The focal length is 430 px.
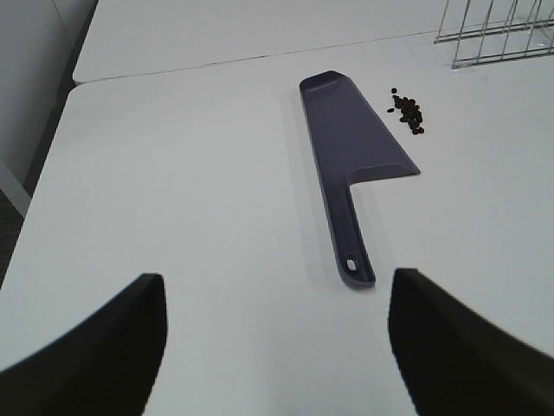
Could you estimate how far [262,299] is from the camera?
380 mm

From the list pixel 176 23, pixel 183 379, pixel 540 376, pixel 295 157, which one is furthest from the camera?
pixel 176 23

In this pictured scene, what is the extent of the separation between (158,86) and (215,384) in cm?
41.3

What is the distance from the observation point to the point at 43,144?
651mm

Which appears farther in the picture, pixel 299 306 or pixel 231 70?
pixel 231 70

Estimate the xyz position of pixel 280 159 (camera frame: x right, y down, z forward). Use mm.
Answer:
(5, -35, 490)

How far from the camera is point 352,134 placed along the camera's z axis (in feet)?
1.650

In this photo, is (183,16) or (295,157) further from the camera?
(183,16)

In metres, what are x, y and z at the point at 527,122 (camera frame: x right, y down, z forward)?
(0.290, -0.076, 0.496)

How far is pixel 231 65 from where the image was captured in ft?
2.029

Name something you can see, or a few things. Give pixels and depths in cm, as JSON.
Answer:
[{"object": "coffee bean", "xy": [407, 113], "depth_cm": 51.9}, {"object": "dustpan", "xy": [346, 146], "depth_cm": 49.0}]

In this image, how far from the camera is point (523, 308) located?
0.357 m

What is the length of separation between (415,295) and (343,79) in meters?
0.489

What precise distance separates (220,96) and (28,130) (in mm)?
285

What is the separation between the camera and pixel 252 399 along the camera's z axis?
327 mm

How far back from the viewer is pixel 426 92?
1.787ft

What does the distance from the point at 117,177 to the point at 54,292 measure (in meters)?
0.144

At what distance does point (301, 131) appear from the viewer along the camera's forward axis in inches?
20.36
